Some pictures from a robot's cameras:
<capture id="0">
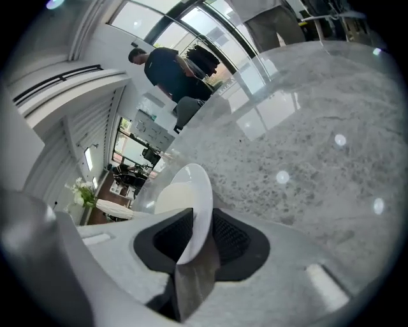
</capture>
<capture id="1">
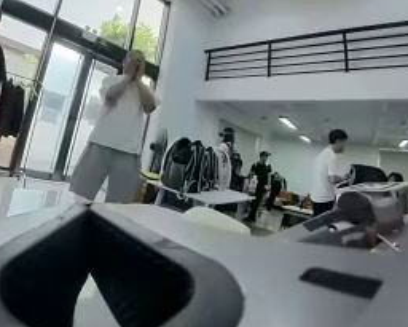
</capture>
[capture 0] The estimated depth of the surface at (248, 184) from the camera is 0.09 metres.
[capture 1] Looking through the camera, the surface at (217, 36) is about 5.54 metres away.
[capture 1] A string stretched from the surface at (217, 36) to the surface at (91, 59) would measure 3.25 metres.
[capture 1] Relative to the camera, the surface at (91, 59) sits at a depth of 3.61 metres.
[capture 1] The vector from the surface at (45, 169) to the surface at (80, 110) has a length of 1.18 metres.
